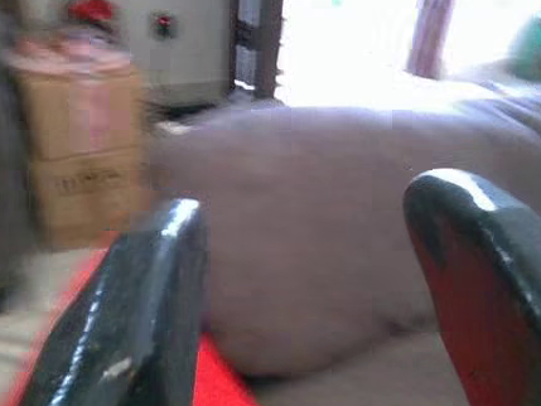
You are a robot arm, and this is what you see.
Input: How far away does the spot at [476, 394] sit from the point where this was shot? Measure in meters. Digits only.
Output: 0.078
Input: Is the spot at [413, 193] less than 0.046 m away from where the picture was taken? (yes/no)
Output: no
